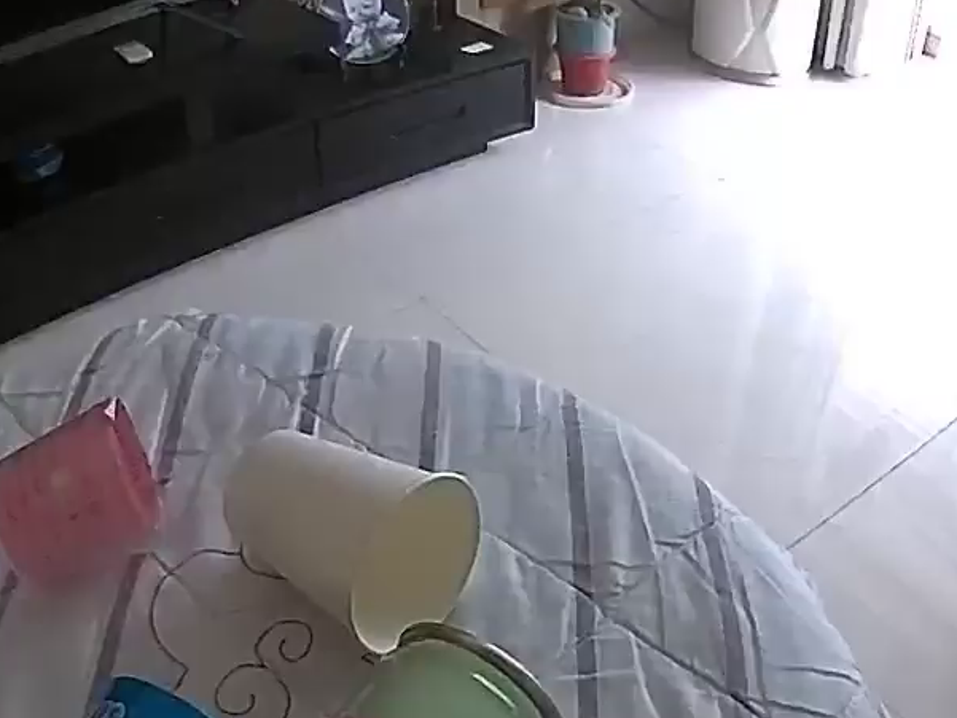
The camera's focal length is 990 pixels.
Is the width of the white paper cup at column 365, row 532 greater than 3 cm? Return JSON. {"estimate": true}
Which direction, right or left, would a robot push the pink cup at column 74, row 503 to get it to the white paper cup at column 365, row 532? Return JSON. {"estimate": "right"}
